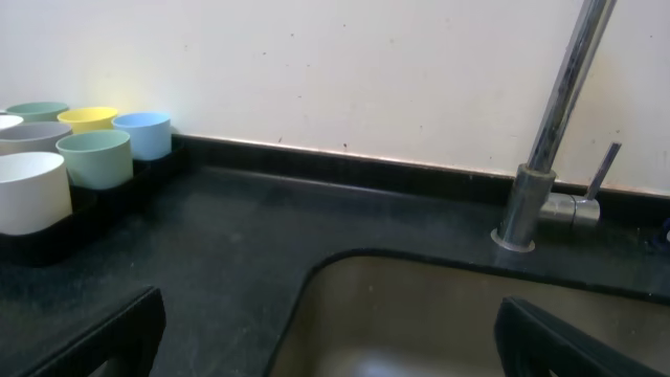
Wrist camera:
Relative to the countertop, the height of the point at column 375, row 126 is 0.087 m.
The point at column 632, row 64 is 0.187 m above the countertop.
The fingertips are 0.162 m off the countertop.
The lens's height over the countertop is 0.238 m.
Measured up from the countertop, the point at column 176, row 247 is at 0.000 m.
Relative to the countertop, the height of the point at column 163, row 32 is 0.191 m.
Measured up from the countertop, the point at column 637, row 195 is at 0.037 m.
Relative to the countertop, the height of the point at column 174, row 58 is 0.157 m.
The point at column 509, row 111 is 0.124 m above the countertop.
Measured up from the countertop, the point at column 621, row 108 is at 0.138 m.
